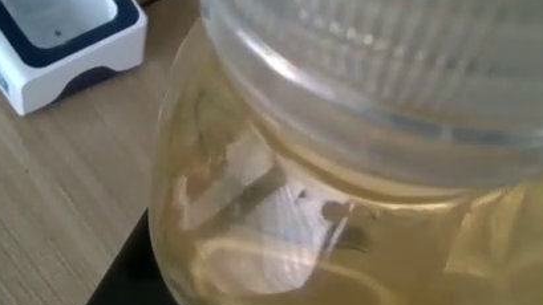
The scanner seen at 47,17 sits 12.3 inches from the camera.
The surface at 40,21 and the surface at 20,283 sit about 7.2 inches from each other.
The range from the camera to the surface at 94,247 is 12.9 inches.
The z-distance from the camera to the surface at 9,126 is 13.0 inches.
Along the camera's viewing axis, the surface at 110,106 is 14.5 inches out.
